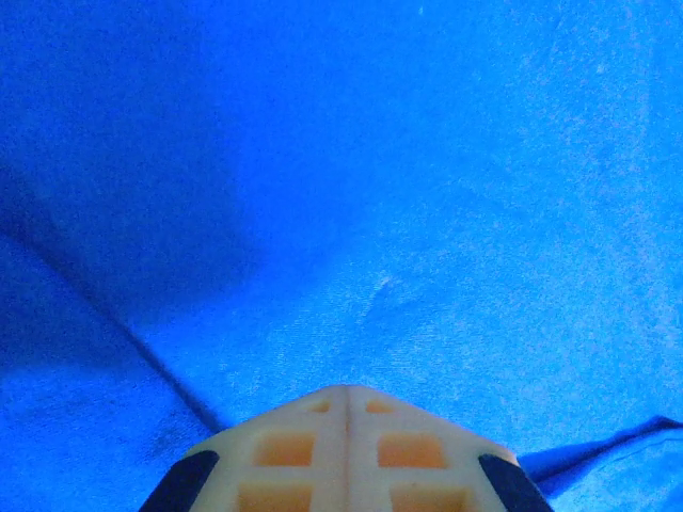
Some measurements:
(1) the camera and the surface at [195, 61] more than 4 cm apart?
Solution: Yes.
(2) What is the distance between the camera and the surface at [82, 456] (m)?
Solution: 0.099 m or so.
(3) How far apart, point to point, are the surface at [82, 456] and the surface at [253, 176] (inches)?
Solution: 3.2 in
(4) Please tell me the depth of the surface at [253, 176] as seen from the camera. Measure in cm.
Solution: 11.0 cm from the camera.
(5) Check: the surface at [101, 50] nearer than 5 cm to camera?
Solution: No.
